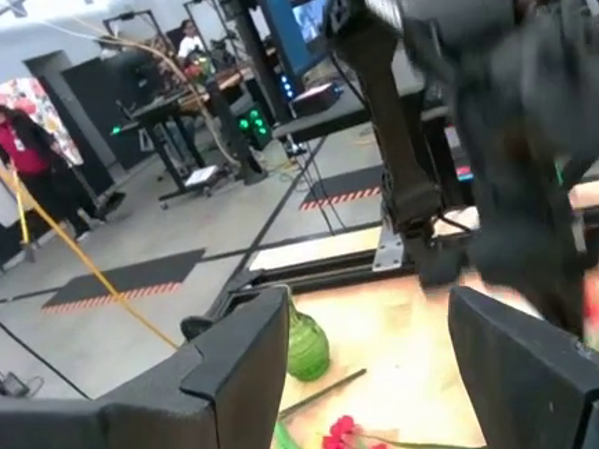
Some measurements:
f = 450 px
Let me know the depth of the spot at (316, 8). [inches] Around 53.6 in.
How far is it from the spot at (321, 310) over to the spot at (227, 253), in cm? Around 256.4 cm.
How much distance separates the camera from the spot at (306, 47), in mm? Around 1267 mm.
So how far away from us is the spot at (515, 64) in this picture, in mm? Around 235 mm.
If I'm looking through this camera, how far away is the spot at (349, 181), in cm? Around 346.4 cm.
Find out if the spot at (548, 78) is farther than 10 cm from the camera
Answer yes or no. Yes.
